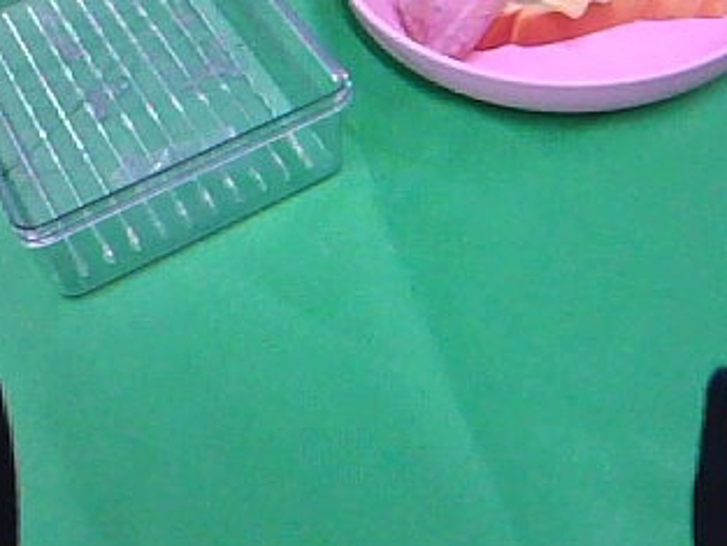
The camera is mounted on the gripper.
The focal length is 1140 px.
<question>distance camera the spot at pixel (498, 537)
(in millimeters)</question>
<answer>About 374 mm.</answer>
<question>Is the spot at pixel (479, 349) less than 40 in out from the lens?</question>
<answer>yes</answer>
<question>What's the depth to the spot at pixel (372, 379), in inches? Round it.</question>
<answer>It's about 16 in away.</answer>
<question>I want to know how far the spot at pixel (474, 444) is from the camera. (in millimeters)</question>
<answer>Somewhere near 391 mm.</answer>
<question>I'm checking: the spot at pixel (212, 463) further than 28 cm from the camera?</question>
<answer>yes</answer>
